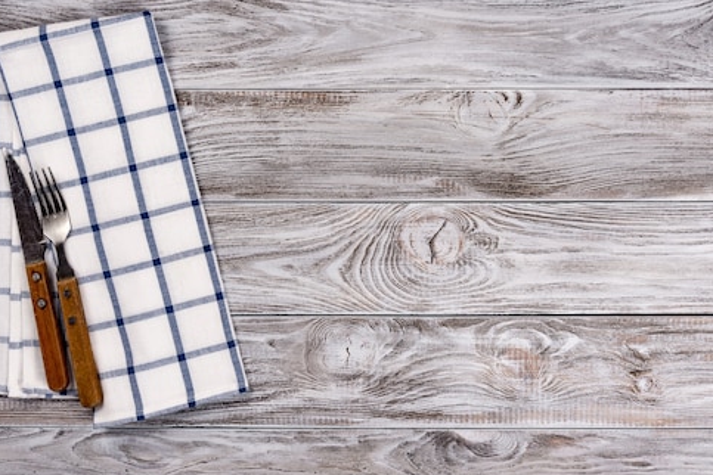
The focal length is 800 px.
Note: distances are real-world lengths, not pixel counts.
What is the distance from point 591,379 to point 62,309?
1.56 ft

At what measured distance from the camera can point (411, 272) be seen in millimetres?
727

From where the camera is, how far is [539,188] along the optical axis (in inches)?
28.3

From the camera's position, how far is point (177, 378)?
2.37 feet

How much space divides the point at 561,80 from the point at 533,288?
19cm

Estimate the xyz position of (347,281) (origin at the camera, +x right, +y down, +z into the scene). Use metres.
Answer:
(-0.01, 0.04, 0.73)

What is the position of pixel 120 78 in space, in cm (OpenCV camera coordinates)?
(-21, -14, 70)

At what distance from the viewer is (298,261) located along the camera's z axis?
73 cm

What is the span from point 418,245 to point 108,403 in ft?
1.02

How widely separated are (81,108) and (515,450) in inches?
19.6

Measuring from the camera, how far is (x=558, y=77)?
0.71m

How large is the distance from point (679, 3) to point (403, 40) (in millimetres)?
248

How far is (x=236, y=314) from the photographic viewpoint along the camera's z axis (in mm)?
731

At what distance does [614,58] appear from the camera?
707mm

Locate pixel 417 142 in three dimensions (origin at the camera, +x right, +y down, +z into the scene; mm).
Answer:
(55, -86, 716)

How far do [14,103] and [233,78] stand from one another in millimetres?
192

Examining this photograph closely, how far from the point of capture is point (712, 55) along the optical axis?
71cm

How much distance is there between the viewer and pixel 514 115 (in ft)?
2.33
